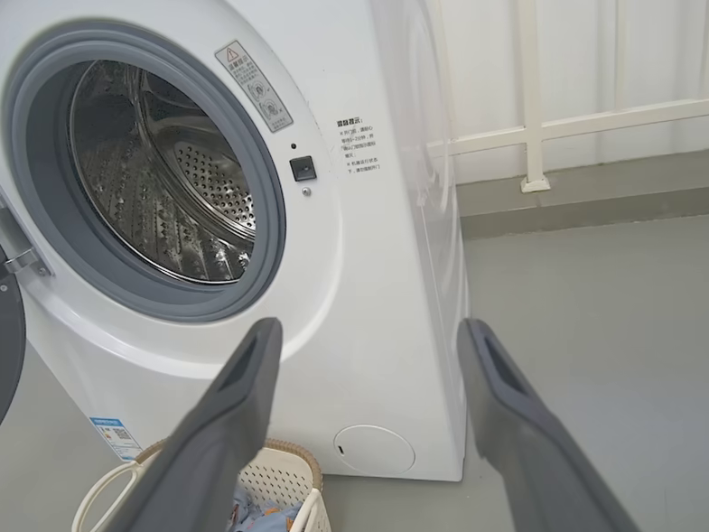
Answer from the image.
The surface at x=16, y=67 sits 411 millimeters from the camera.
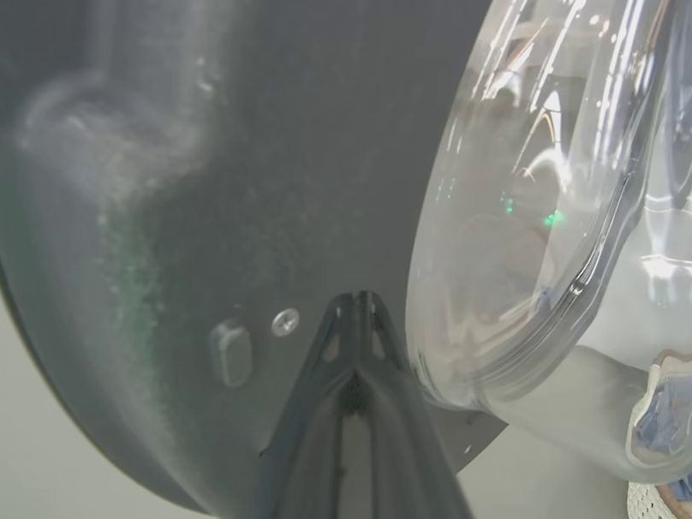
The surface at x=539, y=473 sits 529 millimeters from the camera.
